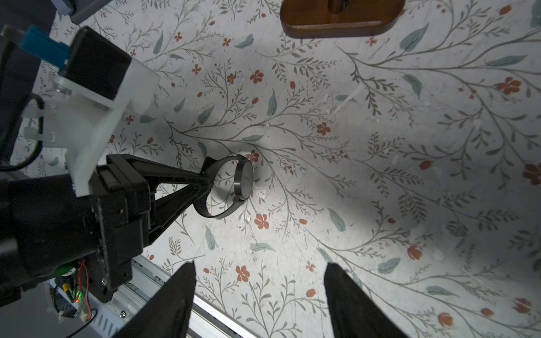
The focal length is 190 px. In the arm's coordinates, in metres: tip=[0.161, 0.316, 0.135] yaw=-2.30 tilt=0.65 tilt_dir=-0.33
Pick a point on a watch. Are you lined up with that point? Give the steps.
Watch: at (244, 181)
Going straight down, the gripper lands at: (294, 227)
Gap right in the image ≈ -0.047 m
Gap up in the image ≈ 0.048 m
Image right, in the arm's axes = (cos(yaw), sin(yaw)) = (cos(-2.30), sin(-2.30)) = (-0.666, -0.746)
Image up, in the arm's axes = (-sin(yaw), cos(yaw)) = (0.746, -0.666)
Move = gap right × image right + gap up × image up = -0.047 × (-0.666, -0.746) + 0.048 × (0.746, -0.666) = (0.067, 0.003) m
New position = tip + move = (0.161, 0.316) + (0.067, 0.003) = (0.228, 0.319) m
Distance to move = √(0.067² + 0.003²) = 0.067 m
Lined up (within 0.02 m)? 0.067 ≥ 0.02, so no
